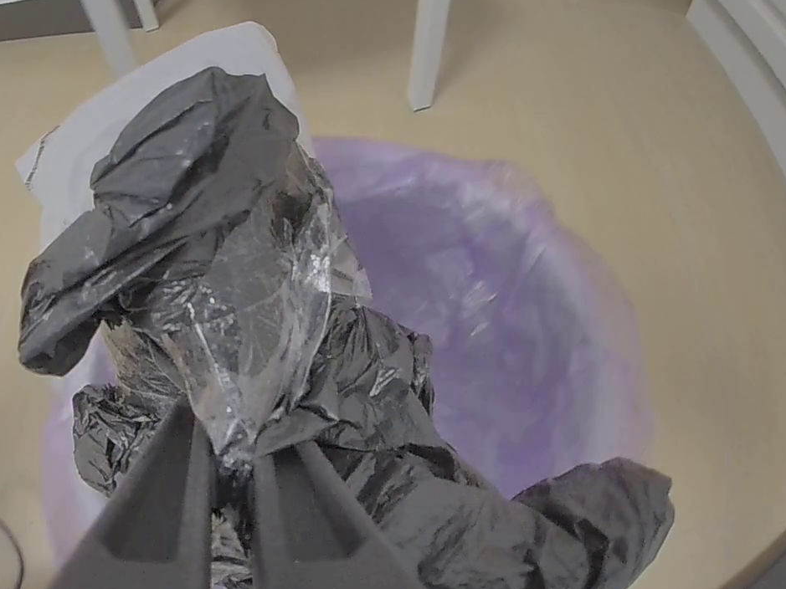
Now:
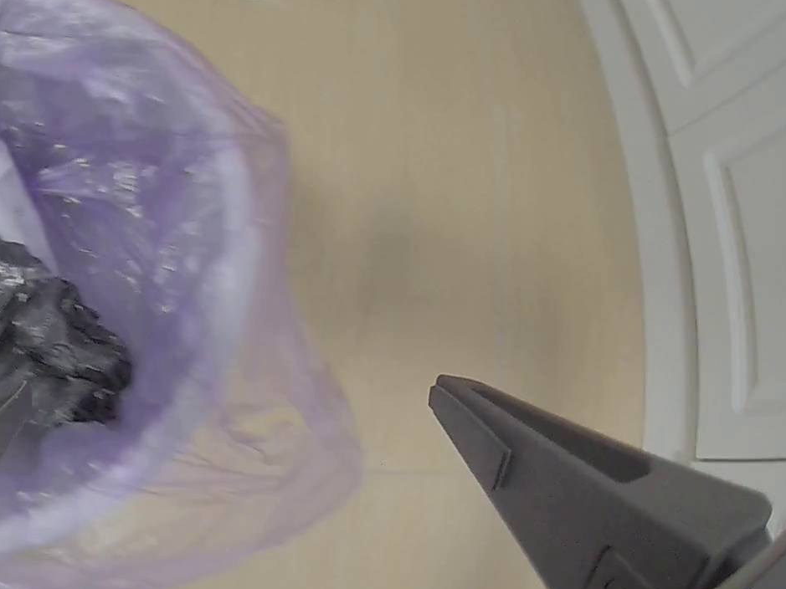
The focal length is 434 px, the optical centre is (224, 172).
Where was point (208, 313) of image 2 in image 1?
[578, 390]
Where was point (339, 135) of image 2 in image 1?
hidden
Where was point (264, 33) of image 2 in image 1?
[441, 142]
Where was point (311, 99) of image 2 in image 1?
hidden
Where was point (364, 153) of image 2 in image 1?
hidden
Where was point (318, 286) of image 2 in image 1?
hidden
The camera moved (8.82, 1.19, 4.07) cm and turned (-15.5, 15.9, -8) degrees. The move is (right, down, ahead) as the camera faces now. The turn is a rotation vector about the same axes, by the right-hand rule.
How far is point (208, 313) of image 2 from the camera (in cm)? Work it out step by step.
In image 1: (578, 390)
Lens distortion: too large to triangulate
Depth: about 13.7 cm
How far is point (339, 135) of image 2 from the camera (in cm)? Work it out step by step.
In image 1: hidden, so can't triangulate
Depth: about 45.1 cm
